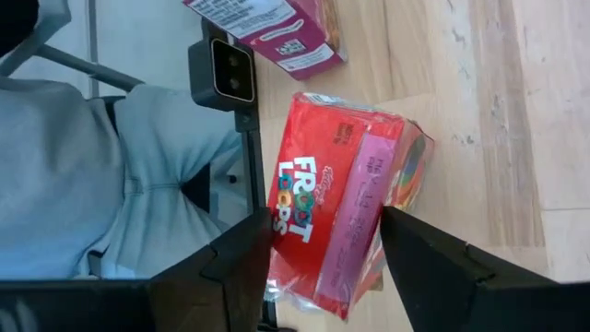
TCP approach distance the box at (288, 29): 7.9 cm.
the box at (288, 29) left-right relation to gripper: Left.
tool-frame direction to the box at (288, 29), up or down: Up.
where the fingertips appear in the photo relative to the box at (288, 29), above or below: Below.
